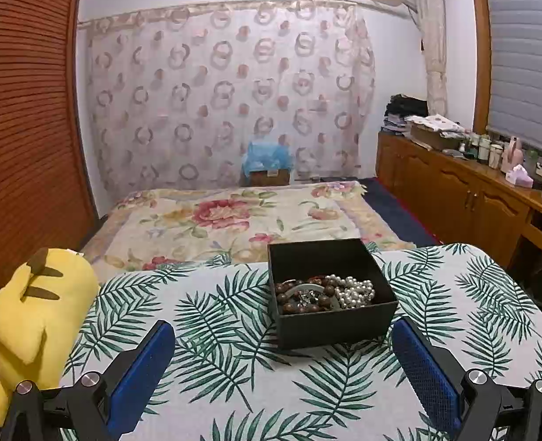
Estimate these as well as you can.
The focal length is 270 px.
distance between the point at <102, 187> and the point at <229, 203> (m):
1.44
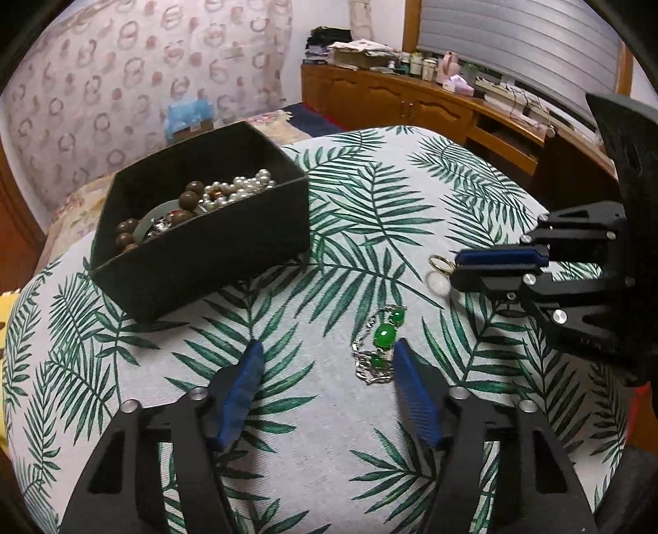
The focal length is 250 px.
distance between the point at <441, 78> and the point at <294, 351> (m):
1.65
